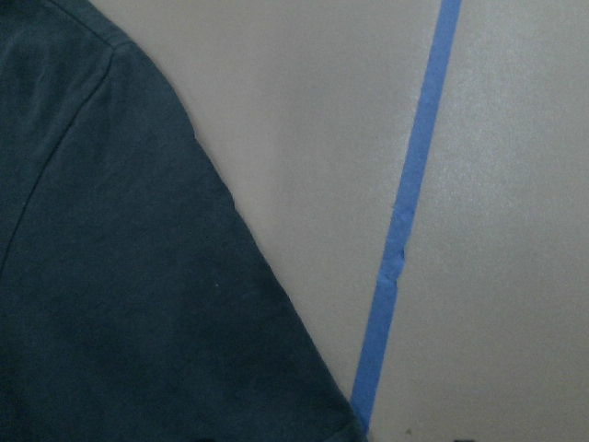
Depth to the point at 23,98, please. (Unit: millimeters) 245 millimeters
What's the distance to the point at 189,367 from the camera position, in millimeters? 193 millimeters
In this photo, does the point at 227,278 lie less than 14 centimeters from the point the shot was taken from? No
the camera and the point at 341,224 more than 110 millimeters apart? Yes
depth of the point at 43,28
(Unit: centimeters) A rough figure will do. 26 centimeters
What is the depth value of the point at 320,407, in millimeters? 180 millimeters
